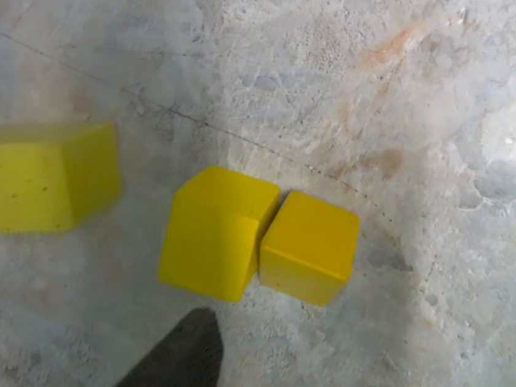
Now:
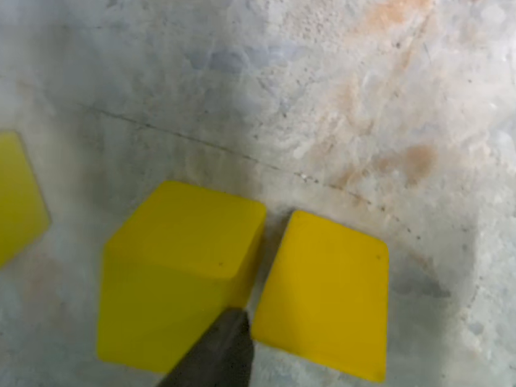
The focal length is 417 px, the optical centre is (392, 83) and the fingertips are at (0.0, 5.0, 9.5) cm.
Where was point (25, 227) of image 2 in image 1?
[107, 194]
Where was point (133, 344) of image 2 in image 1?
[188, 265]
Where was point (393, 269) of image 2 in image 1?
[370, 244]
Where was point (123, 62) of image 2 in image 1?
[197, 78]
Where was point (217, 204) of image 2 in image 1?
[249, 182]
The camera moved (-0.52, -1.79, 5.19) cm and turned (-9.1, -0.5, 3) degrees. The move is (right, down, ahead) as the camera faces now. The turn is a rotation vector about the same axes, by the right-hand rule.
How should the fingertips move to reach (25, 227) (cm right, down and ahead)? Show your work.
In image 1: (107, 194)
Lens distortion: small
With the camera's turn undone = (107, 194) rotated by (9.1, 0.5, -3) degrees = (125, 139)
Parallax in x = 125 - 25 = 100 px
Pixels from centre = 125 - 392 = -267 px
Depth = (focal length × move right - pixels from centre × move ahead) / parallax = (417 × (-0.52) - (-267) × 5.19) / 100 = (-216.84 - (-1385.73)) / 100 = 1168.89 / 100 = 11.7 cm
Right of the camera ≈ -10.4 cm
Down from the camera ≈ 3.8 cm
Offset = (right, down, depth) - fingertips = (-10.4, 3.8, 11.7) - (0.0, 5.0, 9.5) = (-10.4, -1.2, 2.2) cm
Between the fingers? no
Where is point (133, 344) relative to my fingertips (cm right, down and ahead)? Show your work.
In image 1: (188, 265)
Lens distortion: small
With the camera's turn undone = (188, 265) rotated by (9.1, 0.5, -3) degrees = (211, 200)
Parallax in y = 200 - 344 = -144 px
Pixels from centre = 200 - 83 = 117 px
Depth = (focal length × move down - pixels from centre × move ahead) / parallax = (417 × (-1.79) - 117 × 5.19) / (-144) = (-746.43 - 607.23) / (-144) = -1353.66 / (-144) = 9.4 cm
Right of the camera ≈ -5.9 cm
Down from the camera ≈ 5.5 cm
Offset = (right, down, depth) - fingertips = (-5.9, 5.5, 9.4) - (0.0, 5.0, 9.5) = (-5.9, 0.5, -0.1) cm
Between the fingers? no
